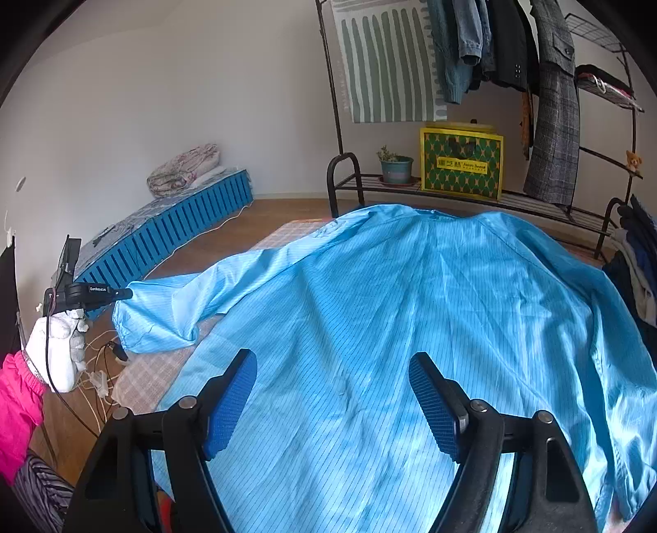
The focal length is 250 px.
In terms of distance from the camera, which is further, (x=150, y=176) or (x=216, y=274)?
(x=150, y=176)

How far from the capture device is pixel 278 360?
30.5 cm

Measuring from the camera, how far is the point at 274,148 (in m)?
1.61

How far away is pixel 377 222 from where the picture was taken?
0.55m

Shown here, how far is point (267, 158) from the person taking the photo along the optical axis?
1699 millimetres

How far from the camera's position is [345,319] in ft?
1.10

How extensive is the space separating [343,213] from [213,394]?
145.1cm

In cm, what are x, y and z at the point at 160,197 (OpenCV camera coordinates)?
(-157.1, -81.2, 184.3)

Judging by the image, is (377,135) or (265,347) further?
(377,135)

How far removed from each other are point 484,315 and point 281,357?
27.5cm

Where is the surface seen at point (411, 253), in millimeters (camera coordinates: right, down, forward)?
(145, -55, 426)

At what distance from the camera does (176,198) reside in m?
1.55

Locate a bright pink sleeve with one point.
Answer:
(17, 410)

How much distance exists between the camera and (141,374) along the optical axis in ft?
1.08

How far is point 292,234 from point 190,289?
0.32 meters

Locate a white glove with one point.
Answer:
(62, 353)

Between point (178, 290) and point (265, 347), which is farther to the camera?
point (178, 290)

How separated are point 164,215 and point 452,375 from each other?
68.59 inches

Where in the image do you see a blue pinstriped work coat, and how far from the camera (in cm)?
[411,328], 29.9 cm

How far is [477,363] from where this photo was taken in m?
0.23
